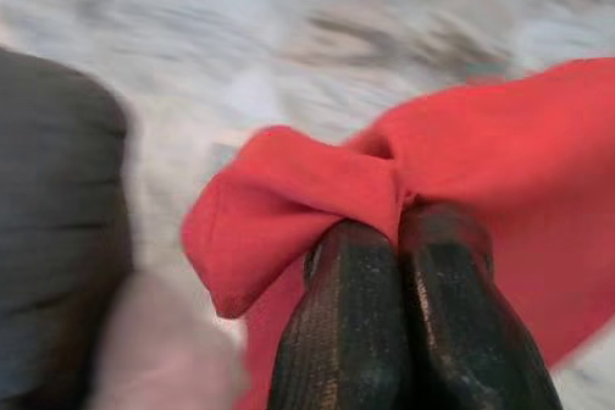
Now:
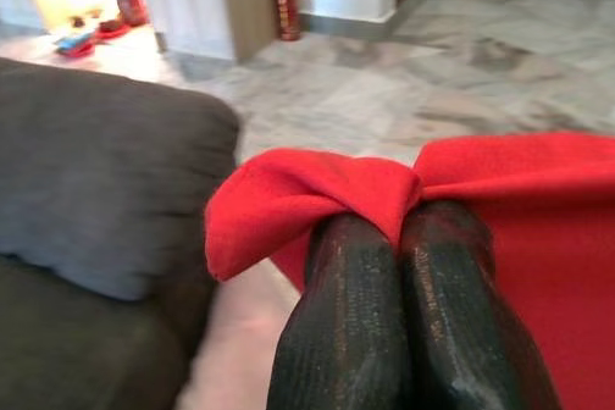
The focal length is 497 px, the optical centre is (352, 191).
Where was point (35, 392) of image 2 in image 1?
out of view
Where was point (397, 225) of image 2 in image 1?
on the gripper
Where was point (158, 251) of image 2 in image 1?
[28, 366]
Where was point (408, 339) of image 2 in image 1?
on the gripper
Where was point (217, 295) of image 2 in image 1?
[107, 338]
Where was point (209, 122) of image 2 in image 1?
[91, 142]
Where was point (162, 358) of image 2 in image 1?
out of view
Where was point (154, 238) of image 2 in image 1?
[20, 351]
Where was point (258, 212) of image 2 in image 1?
moved
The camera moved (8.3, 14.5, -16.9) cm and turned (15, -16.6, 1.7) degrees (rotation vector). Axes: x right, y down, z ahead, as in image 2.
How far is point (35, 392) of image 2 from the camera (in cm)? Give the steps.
Match in image 1: out of view, so can't triangulate
Depth ≈ 44.1 cm
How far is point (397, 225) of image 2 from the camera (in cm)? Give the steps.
Match in image 1: it moves with the camera, so can't triangulate
Depth ≈ 7.7 cm
